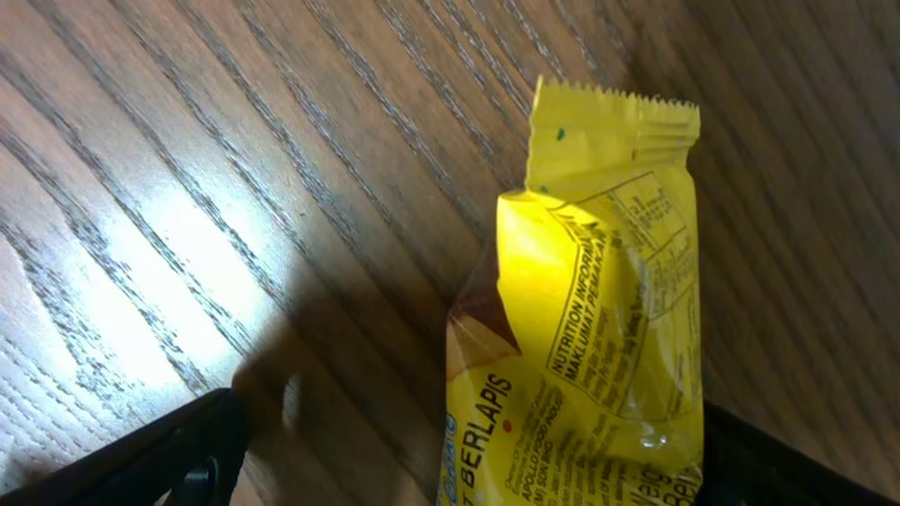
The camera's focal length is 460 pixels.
Tell me the gap between the fingertips and the yellow snack packet.
=> 3.4cm.
